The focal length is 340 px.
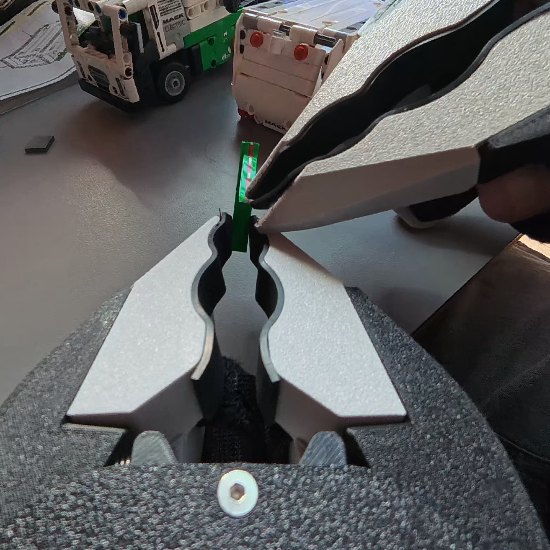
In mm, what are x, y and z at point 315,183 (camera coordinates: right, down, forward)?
(11, -28, 101)

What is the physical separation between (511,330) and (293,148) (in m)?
0.282

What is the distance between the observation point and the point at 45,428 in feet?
0.195

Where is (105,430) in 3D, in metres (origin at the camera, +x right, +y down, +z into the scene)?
(-0.031, 0.028, 0.061)

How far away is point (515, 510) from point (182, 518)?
0.165 ft

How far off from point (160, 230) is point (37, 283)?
0.224 feet

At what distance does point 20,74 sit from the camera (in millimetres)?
279

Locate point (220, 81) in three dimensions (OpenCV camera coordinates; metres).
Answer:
(-0.049, -0.170, 0.280)

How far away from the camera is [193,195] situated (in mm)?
200

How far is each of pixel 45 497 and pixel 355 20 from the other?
249 millimetres

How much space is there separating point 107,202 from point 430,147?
0.591 ft

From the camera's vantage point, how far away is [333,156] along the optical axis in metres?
0.100

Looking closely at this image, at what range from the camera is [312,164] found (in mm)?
102

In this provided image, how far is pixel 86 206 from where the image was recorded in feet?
0.637

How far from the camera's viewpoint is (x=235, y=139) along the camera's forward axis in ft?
0.763

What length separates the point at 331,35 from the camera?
0.602 ft

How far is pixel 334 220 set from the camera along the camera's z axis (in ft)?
0.358
